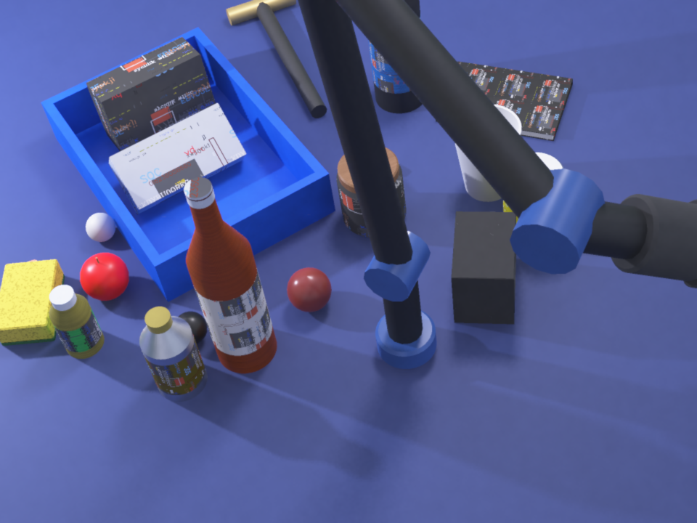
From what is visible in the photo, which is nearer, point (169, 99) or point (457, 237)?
point (457, 237)

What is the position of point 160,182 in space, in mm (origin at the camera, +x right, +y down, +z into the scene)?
(-259, -108, 1628)

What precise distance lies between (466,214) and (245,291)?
0.994 feet

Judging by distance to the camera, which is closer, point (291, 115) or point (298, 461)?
point (298, 461)

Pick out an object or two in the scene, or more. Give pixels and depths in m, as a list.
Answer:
- sponge (28, 301): 1.530 m

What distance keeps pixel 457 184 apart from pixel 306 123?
256mm

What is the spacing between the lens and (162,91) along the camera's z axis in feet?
5.557

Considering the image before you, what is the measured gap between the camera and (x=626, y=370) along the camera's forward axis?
141.1cm

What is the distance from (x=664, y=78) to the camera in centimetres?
171.1

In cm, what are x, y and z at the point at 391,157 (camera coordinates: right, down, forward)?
(5.6, -13.5, 153.5)

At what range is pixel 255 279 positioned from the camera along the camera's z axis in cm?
136.5

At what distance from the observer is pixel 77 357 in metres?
1.507

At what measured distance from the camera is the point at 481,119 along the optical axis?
0.927 m

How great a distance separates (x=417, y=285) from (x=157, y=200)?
17.72 inches

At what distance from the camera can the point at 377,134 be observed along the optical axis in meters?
1.181

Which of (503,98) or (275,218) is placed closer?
(275,218)

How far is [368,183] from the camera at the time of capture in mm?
1217

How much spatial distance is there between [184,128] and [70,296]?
1.069ft
